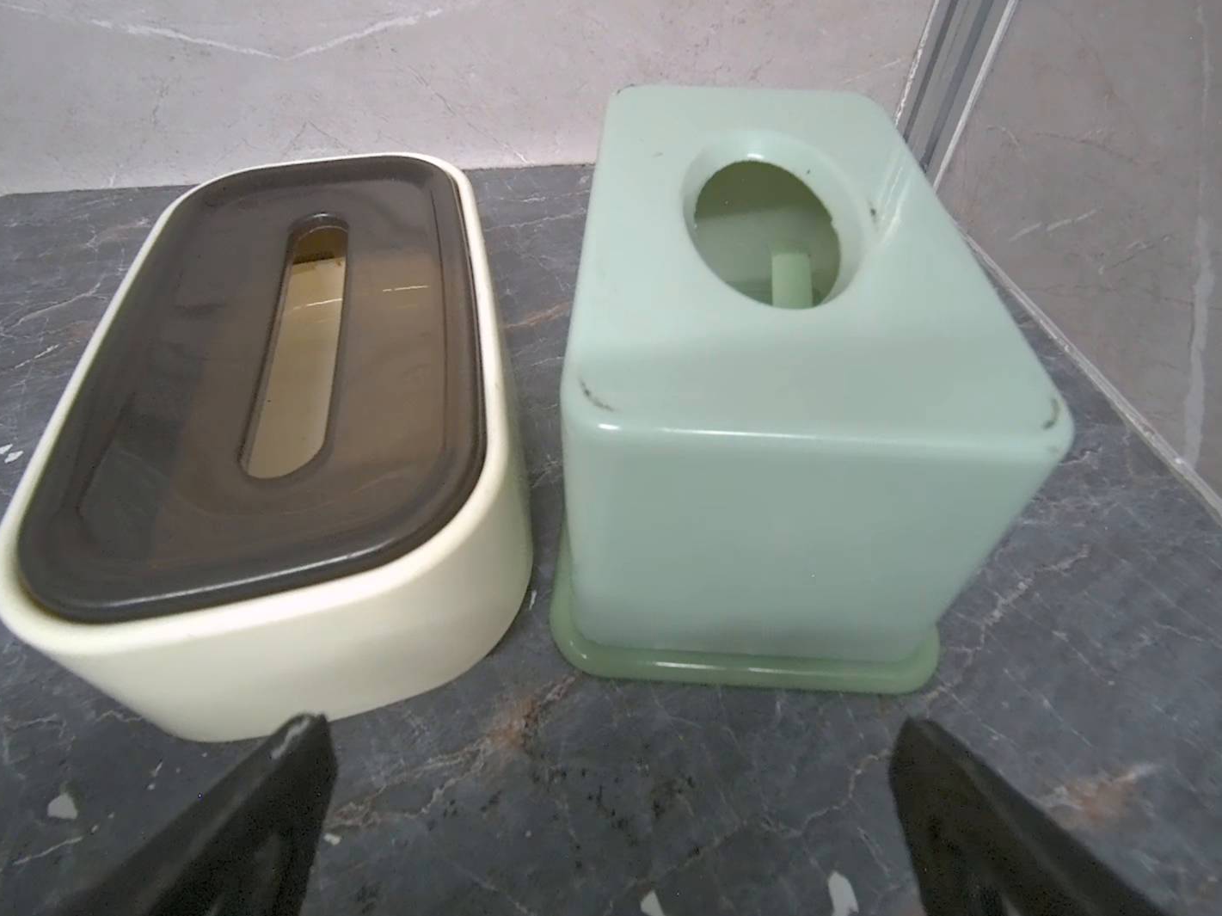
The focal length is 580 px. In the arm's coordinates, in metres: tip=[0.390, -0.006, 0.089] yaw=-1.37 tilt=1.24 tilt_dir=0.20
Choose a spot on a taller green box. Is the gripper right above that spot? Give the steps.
Taller green box: at (791, 433)
Going straight down, the gripper lands at: (618, 850)
Gap right in the picture ≈ 0.032 m
Gap up in the picture ≈ 0.049 m
Picture right, in the arm's axes = (cos(yaw), sin(yaw)) = (cos(-1.37), sin(-1.37)) = (0.199, -0.980)
Picture up, in the arm's axes = (-sin(yaw), cos(yaw)) = (0.980, 0.199)
Move = gap right × picture right + gap up × picture up = 0.032 × (0.199, -0.980) + 0.049 × (0.980, 0.199) = (0.054, -0.022) m
Target = tip + move = (0.390, -0.006) + (0.054, -0.022) = (0.444, -0.028) m
Distance to move = √(0.054² + (-0.022)²) = 0.058 m
Lined up (within 0.02 m)? 0.058 ≥ 0.02, so no
